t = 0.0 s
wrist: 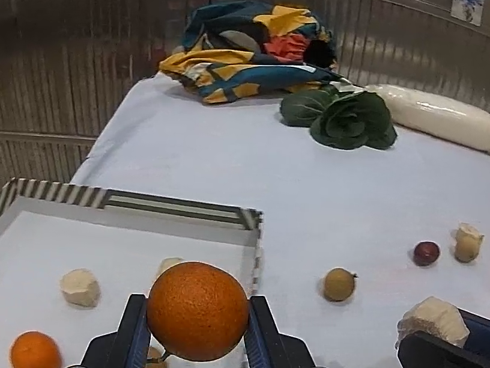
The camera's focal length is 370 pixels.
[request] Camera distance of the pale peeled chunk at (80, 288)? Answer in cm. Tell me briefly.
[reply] It's 23.8 cm away.
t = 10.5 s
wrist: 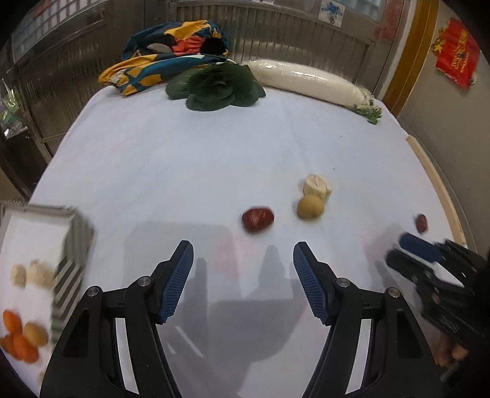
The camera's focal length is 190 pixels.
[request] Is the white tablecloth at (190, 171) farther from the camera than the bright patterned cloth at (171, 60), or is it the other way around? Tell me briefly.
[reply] The bright patterned cloth is further.
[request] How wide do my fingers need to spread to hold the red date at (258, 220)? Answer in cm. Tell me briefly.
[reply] It measures about 2.8 cm.
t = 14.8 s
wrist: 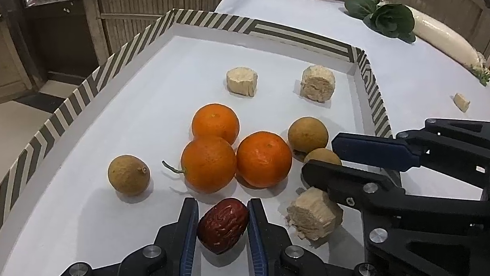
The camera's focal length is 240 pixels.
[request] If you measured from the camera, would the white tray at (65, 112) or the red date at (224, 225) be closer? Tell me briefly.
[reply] Should be the red date.
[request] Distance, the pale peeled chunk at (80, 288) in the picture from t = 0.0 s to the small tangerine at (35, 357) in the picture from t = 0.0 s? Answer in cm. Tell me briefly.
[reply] They're about 6.3 cm apart.
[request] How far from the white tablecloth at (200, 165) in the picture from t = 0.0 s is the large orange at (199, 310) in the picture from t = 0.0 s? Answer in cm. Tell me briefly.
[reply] Around 31.3 cm, point to point.
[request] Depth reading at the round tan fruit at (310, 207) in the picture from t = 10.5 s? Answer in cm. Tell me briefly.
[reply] 16.2 cm from the camera.
